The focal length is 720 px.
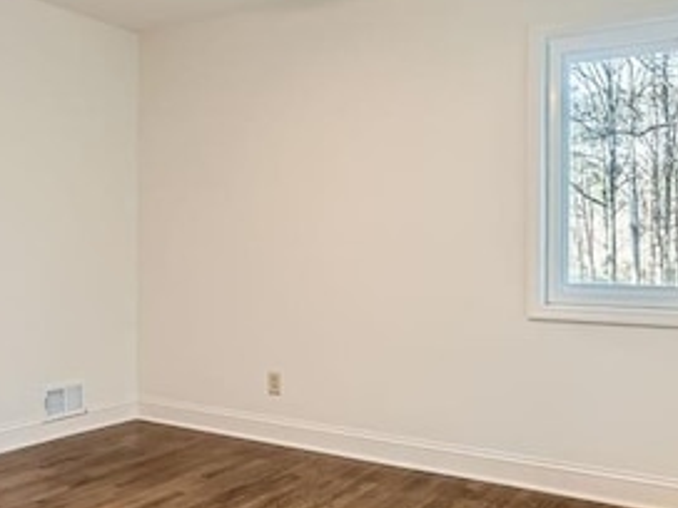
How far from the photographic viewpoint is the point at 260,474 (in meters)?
3.42

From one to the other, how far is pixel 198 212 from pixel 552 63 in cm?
216

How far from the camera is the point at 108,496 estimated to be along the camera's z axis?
10.1ft

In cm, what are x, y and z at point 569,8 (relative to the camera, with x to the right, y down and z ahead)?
(100, -107, 318)

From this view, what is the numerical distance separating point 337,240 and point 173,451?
1408mm

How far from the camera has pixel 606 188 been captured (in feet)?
10.5

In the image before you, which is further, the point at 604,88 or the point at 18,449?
the point at 18,449

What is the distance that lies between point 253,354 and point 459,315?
1269 millimetres

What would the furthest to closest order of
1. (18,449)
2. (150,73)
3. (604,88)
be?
1. (150,73)
2. (18,449)
3. (604,88)

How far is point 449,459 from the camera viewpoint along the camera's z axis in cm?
344

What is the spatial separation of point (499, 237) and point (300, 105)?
1327mm

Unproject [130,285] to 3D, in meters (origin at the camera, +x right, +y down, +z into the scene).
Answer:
(-1.31, 0.19, 4.50)

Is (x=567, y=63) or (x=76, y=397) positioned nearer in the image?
(x=567, y=63)

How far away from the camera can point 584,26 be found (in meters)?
3.15

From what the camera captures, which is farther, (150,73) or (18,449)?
(150,73)

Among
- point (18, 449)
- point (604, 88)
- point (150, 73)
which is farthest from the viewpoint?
point (150, 73)

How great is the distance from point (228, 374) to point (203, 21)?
6.82 ft

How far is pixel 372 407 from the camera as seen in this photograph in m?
3.67

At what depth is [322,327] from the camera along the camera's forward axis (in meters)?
3.84

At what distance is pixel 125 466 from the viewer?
3515mm

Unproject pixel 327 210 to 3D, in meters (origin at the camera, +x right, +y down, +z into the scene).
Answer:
(-0.06, -0.23, 3.83)

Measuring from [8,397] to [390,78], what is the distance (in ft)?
8.49

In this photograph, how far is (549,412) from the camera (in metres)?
3.20
